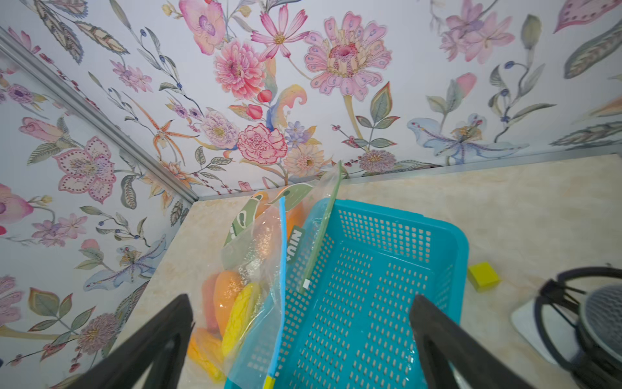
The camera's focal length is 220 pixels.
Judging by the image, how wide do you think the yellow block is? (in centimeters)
3.7
